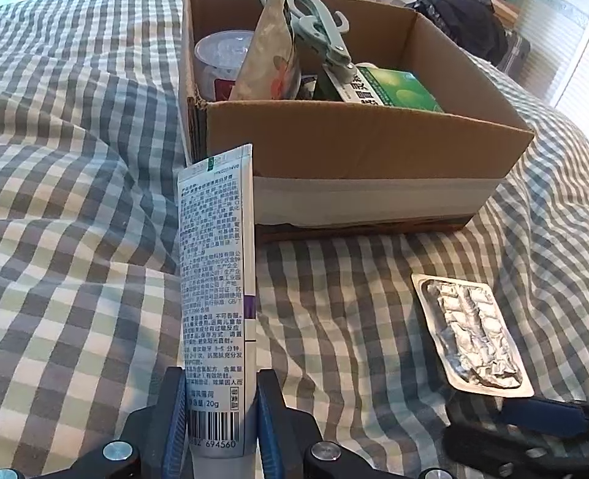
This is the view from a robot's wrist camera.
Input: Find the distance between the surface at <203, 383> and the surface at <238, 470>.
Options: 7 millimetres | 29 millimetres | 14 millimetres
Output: 29 millimetres
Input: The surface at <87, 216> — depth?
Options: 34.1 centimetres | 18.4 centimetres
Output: 18.4 centimetres
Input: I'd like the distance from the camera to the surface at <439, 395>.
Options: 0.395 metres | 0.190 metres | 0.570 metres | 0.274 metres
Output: 0.190 metres
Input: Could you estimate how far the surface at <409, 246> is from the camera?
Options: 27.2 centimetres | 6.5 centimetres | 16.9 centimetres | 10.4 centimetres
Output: 27.2 centimetres
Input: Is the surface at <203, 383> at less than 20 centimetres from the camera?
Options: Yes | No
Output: Yes
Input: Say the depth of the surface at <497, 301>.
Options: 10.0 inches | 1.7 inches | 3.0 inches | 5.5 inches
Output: 10.0 inches
